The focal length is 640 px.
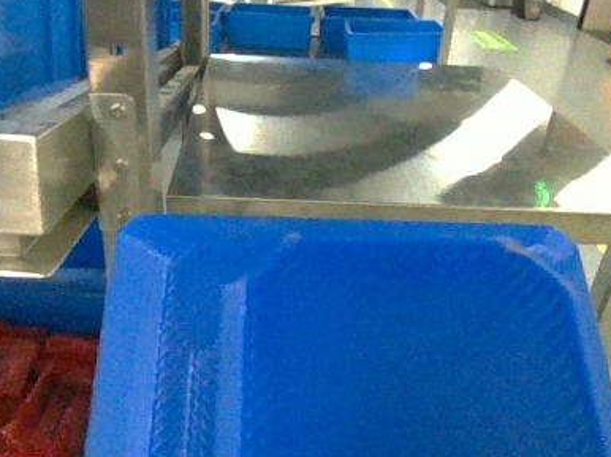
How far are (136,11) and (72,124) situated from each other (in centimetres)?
10.2

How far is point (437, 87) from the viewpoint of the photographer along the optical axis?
1100 mm

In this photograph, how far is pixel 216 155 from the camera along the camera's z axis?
77.1 centimetres

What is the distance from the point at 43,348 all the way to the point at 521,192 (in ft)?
2.445

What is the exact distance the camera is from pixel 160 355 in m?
0.069

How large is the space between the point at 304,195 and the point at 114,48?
0.261 m

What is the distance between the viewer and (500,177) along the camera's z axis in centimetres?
77.2

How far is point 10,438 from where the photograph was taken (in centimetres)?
80.2

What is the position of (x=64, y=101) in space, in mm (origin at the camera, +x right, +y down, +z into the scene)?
(-205, -107, 534)

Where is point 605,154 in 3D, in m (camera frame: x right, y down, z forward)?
(0.382, -0.094, 0.853)

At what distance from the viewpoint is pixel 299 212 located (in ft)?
2.237

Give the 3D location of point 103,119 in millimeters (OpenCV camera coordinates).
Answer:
(-169, -91, 529)

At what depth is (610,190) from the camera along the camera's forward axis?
75.4 centimetres

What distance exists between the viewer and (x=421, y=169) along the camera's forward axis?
77.6 cm

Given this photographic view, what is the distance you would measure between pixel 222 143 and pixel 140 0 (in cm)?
32.6

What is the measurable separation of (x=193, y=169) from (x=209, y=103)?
0.256 metres

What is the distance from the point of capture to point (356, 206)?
2.245 ft
